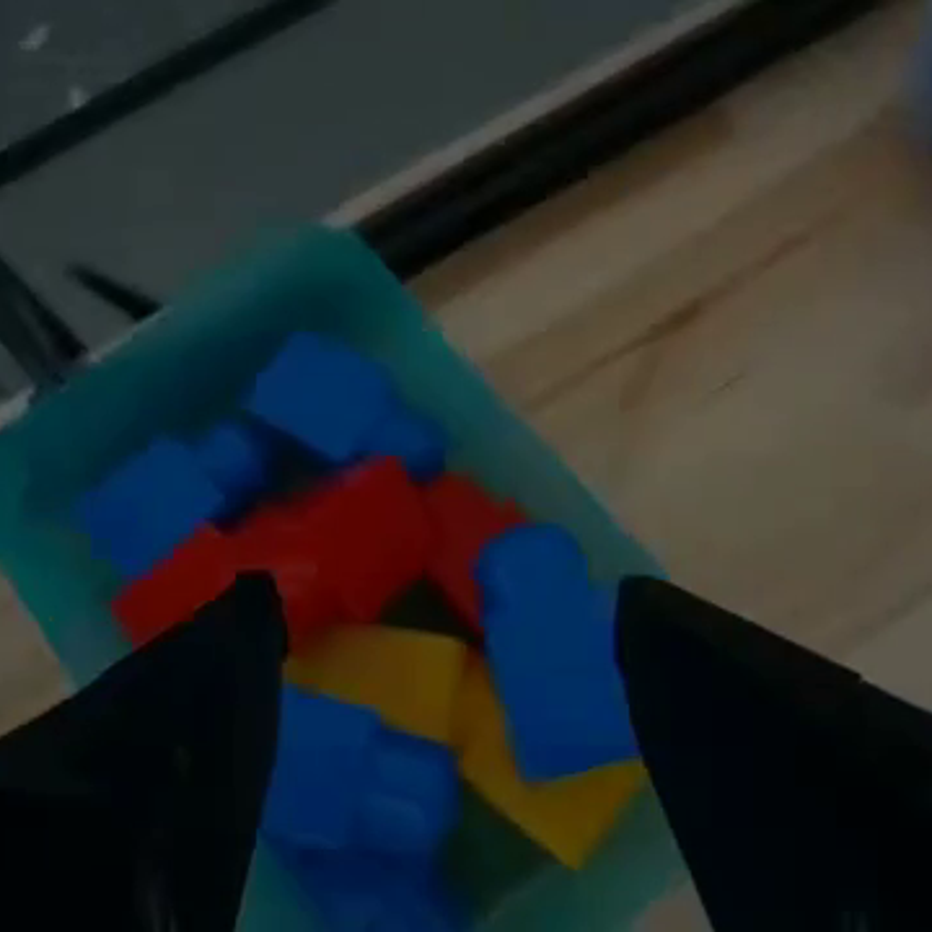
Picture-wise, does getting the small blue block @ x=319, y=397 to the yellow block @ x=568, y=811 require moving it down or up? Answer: down
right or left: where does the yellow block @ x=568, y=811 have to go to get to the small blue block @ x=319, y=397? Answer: left
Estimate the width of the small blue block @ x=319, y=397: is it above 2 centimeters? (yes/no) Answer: yes
